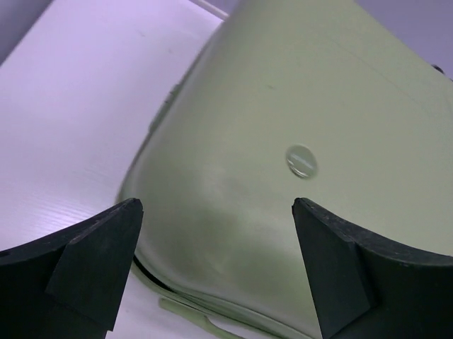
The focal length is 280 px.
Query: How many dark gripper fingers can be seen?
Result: Two fingers.
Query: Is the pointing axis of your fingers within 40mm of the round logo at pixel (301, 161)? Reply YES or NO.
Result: NO.
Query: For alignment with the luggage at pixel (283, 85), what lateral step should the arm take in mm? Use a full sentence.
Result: The left/right gap between the gripper fingers and the luggage at pixel (283, 85) measures 56mm to the right.
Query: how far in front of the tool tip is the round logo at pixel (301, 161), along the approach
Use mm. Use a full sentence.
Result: The approach depth from the fingertips to the round logo at pixel (301, 161) is about 73mm.
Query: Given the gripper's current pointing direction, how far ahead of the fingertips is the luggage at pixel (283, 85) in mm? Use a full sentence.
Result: In the pointing direction, the distance still to close between the jaws and the luggage at pixel (283, 85) is 138mm.
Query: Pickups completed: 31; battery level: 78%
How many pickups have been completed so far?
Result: So far, 31 pickups have been completed.
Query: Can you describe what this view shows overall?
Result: A large, smooth, greyish-green case with rounded edges fills much of the view, resting on a pale, pinkish-white surface. Two dark gripper fingers reach in from the bottom corners.
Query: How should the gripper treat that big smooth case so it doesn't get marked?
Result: Move it slowly and avoid scraping the fingers across its smooth shell.
